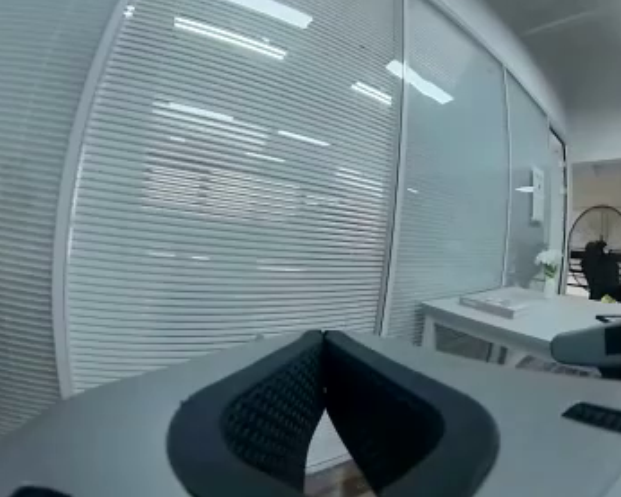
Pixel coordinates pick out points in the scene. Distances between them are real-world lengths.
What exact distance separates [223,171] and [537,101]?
222.8 cm

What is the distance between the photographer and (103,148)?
503 mm

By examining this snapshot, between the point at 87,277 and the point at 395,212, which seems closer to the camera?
the point at 87,277

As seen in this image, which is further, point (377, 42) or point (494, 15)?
point (494, 15)

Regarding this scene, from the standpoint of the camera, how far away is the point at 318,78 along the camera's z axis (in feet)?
2.308

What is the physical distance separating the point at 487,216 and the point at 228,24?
1.356m

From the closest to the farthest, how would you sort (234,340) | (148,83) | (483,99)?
1. (148,83)
2. (234,340)
3. (483,99)

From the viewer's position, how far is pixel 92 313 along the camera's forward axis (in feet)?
1.789

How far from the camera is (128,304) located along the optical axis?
58.4 cm

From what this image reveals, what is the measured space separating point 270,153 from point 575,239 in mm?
2815

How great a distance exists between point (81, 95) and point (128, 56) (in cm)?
14.5

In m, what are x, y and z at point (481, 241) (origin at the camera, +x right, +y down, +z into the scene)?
(0.831, -0.012, 1.184)

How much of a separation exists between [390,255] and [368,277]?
109 mm

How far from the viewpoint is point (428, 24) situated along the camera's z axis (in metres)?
0.870

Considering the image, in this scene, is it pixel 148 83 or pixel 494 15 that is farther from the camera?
pixel 494 15

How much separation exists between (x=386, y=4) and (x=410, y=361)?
1226mm

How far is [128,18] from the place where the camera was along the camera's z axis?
1.479ft

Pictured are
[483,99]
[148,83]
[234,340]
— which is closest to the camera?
[148,83]

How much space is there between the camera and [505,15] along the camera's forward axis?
1.198m

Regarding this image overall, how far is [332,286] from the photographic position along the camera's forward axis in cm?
83.4

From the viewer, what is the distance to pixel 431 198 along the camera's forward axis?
979 millimetres

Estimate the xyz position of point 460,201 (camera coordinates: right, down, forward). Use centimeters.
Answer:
(65.5, -18.8, 107.0)

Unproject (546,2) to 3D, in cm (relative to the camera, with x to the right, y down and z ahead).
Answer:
(193.9, -191.9, 116.7)
